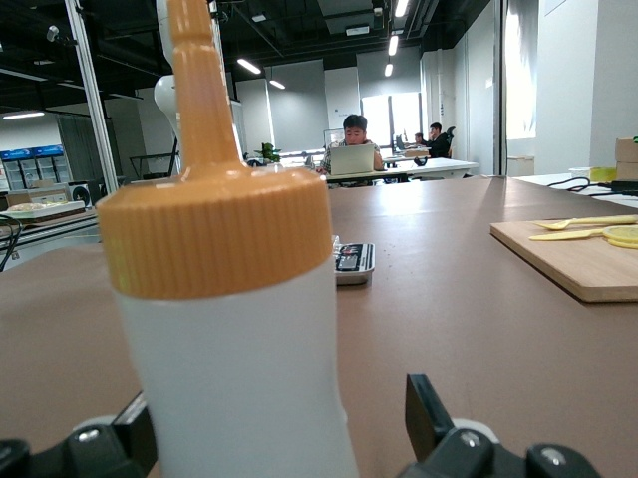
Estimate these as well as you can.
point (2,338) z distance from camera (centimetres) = 41.5
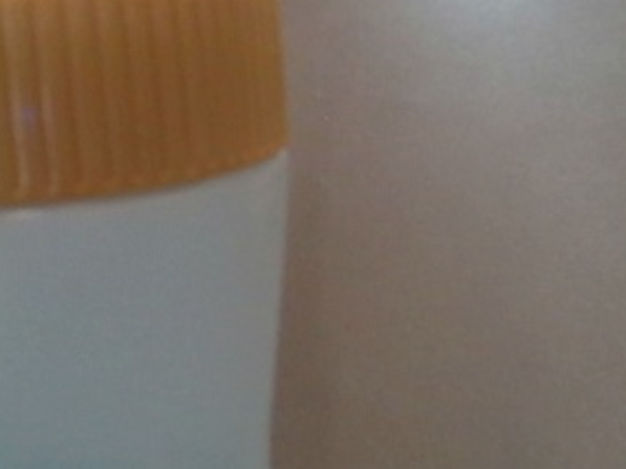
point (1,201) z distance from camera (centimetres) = 7.4
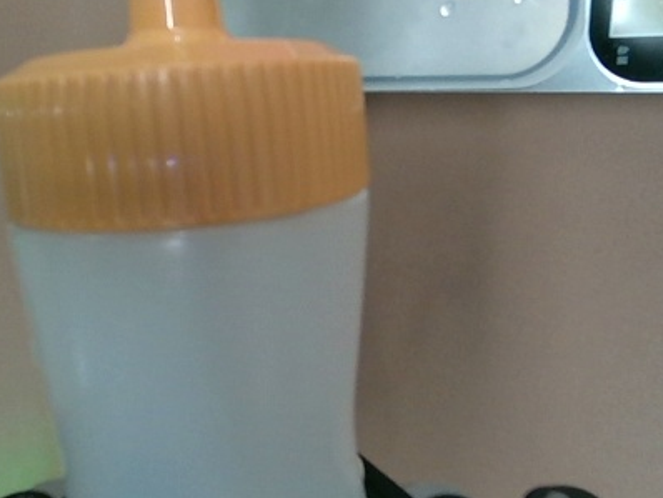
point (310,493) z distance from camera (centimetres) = 9.9
